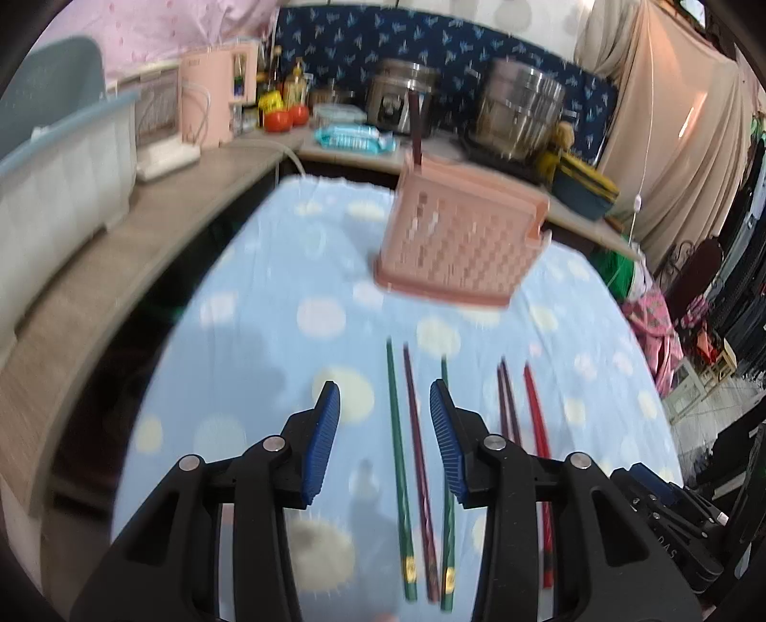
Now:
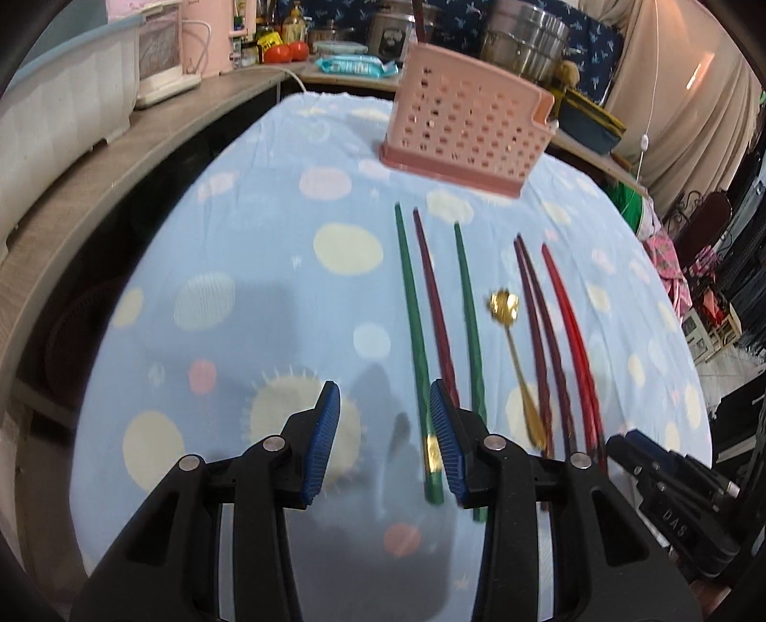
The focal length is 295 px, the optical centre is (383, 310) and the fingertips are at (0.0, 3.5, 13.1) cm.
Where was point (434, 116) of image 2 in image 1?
[428, 242]
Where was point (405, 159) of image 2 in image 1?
[398, 282]
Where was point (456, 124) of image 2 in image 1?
[450, 248]
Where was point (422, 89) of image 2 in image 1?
[417, 216]
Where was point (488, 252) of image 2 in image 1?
[471, 386]
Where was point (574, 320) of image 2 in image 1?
[546, 443]
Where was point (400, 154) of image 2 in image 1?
[394, 278]
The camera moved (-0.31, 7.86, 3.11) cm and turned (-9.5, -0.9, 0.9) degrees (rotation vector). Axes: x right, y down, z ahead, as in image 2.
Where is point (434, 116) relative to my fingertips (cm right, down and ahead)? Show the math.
In image 1: (428, 242)
Lens distortion: too large to triangulate
Depth ≈ 24.9 cm
Right of the camera ≈ 5.2 cm
Down from the camera ≈ -19.7 cm
Offset = (right, down, depth) − fingertips = (5.2, -19.7, 24.9) − (0.0, 3.5, 13.1) = (5.2, -23.2, 11.8) cm
Between the fingers? no
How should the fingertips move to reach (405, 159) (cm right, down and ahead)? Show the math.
In image 1: (398, 282)
Lens distortion: too large to triangulate
Depth ≈ 29.4 cm
Right of the camera ≈ 2.4 cm
Down from the camera ≈ -16.6 cm
Offset = (right, down, depth) − fingertips = (2.4, -16.6, 29.4) − (0.0, 3.5, 13.1) = (2.4, -20.1, 16.3) cm
Between the fingers? no
